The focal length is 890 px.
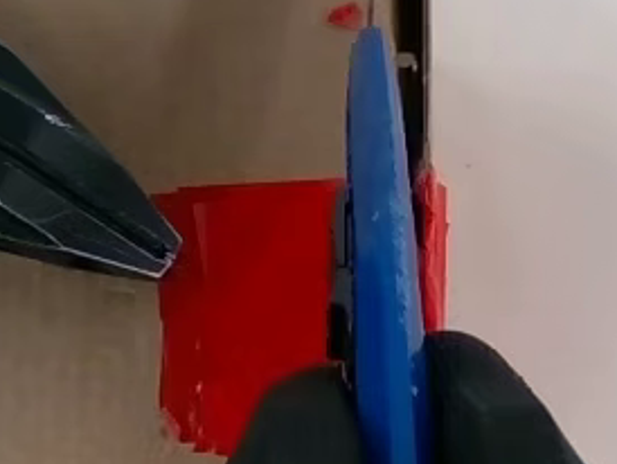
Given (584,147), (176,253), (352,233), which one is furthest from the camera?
(584,147)

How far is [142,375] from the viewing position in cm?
14.3

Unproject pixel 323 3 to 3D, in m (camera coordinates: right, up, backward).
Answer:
(0.002, 0.039, -0.157)

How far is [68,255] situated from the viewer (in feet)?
0.448

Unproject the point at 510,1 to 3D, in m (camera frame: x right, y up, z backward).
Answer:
(0.051, 0.058, -0.229)

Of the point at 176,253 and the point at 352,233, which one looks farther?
the point at 176,253

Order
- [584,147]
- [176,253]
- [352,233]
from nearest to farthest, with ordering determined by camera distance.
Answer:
[352,233] → [176,253] → [584,147]

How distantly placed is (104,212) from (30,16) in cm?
5.5

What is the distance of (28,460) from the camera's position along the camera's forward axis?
0.469 feet

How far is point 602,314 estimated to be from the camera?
20.0cm

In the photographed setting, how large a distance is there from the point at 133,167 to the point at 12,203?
0.092ft

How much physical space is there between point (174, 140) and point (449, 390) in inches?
3.58

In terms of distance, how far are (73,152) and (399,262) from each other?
0.222 feet

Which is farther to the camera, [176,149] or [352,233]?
[176,149]

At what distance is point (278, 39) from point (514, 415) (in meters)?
0.100

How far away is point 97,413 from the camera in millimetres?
143

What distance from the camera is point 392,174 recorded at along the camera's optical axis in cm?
9.4

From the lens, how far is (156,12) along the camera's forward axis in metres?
0.165

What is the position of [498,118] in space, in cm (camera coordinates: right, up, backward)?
(4.6, 2.8, -21.9)

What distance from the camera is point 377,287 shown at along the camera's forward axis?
0.276 feet

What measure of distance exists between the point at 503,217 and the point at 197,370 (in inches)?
3.88

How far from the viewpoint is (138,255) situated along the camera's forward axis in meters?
0.138

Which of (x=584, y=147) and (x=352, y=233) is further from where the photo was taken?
(x=584, y=147)
